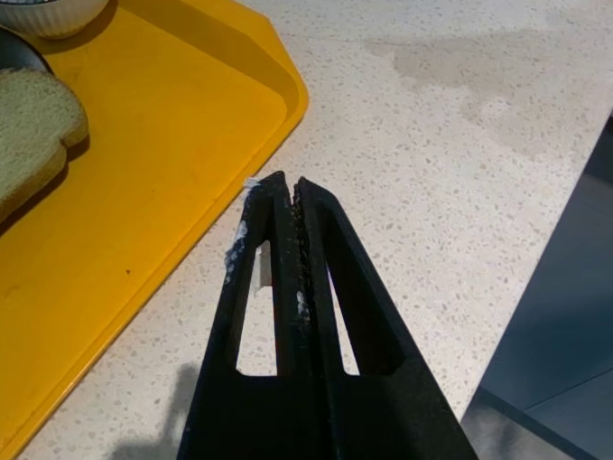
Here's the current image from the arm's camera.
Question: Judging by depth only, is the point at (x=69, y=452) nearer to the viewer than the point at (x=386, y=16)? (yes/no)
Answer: yes

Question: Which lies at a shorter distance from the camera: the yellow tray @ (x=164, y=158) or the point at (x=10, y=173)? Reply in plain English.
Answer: Checking the yellow tray @ (x=164, y=158) against the point at (x=10, y=173), the one with less depth is the point at (x=10, y=173).

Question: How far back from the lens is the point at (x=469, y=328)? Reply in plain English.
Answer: Measured from the camera, the point at (x=469, y=328) is 38 cm away.

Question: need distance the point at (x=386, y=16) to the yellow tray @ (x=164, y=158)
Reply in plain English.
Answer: The direct distance between the point at (x=386, y=16) and the yellow tray @ (x=164, y=158) works out to 23 cm.

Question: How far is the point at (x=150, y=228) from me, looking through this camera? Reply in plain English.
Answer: Relative to the camera, the point at (x=150, y=228) sits at a depth of 38 cm.

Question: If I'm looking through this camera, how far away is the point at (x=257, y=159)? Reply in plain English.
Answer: The camera sees the point at (x=257, y=159) at a depth of 41 cm.

